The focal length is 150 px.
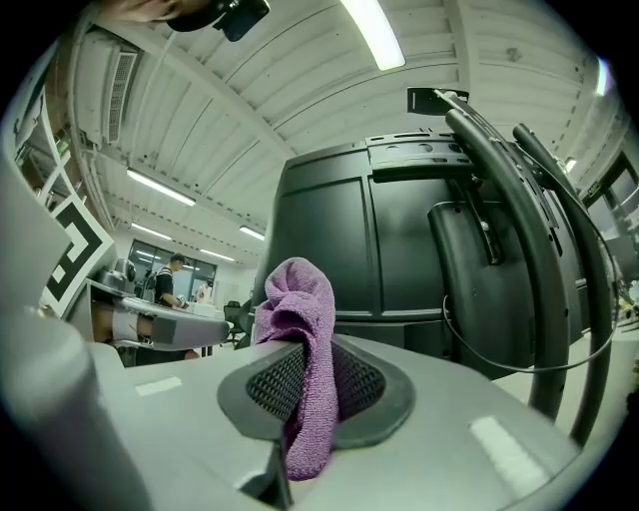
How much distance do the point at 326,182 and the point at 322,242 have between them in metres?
0.18

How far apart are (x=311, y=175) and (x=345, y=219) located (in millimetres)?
212

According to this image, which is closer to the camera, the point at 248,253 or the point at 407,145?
the point at 407,145

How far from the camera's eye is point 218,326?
125 mm

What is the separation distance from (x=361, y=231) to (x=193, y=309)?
7.919 ft

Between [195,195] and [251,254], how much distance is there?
269.1 centimetres

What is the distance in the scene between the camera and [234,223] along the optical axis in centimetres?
285.2

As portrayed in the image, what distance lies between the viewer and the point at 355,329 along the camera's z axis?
21.8 cm

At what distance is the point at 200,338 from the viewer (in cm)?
10.7

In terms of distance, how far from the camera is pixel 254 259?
180.79 inches

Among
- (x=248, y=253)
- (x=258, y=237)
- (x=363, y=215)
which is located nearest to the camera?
(x=363, y=215)

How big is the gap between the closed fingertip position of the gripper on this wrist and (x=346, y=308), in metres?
0.16

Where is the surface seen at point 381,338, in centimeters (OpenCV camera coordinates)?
(9.2, 12.2, 20.0)

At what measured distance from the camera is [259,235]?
9.608 feet

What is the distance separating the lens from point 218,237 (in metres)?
3.75

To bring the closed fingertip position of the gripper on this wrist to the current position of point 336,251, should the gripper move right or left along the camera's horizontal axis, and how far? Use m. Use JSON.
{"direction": "right", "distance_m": 0.040}

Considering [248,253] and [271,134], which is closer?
[271,134]

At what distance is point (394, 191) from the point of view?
305 mm

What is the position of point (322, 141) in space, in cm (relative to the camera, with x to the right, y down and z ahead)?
(3.2, -134.9, 149.9)

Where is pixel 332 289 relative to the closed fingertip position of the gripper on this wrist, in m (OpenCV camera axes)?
(0.030, 0.007, 0.164)

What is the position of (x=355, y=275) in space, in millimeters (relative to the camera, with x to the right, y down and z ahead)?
(64, 34, 266)

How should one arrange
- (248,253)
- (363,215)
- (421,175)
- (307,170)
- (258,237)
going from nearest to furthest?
1. (421,175)
2. (363,215)
3. (307,170)
4. (258,237)
5. (248,253)

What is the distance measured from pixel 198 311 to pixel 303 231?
7.486ft

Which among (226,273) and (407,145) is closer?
(407,145)

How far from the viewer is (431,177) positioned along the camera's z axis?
0.21 m

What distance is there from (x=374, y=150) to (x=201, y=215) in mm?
3732

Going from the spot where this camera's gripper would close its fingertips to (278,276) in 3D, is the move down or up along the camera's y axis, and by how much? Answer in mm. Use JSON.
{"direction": "up", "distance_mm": 36}
